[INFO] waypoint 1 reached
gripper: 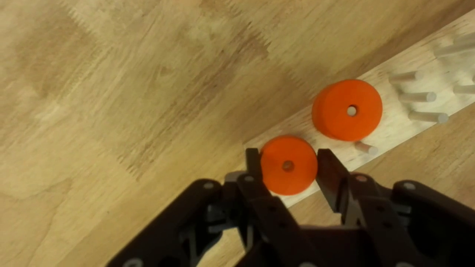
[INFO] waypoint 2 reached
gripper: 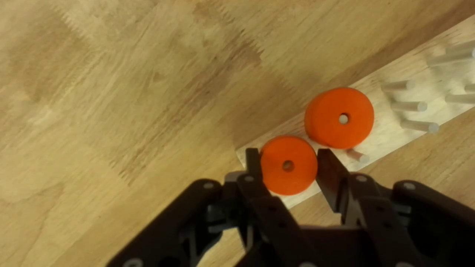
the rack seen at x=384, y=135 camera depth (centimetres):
19.1
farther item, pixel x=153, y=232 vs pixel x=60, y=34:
pixel x=60, y=34
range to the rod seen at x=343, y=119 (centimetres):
16.8
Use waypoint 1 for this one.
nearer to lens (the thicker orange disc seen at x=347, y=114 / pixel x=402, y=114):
thicker orange disc seen at x=347, y=114
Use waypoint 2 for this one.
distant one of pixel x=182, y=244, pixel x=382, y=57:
pixel x=382, y=57
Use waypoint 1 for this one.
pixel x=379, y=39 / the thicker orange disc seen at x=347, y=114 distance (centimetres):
7.1
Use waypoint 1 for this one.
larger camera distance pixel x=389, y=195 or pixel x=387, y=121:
pixel x=387, y=121
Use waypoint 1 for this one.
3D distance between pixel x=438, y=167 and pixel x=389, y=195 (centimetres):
10.8
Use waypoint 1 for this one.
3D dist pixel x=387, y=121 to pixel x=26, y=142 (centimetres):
25.1
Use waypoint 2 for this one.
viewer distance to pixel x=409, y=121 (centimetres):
18.4
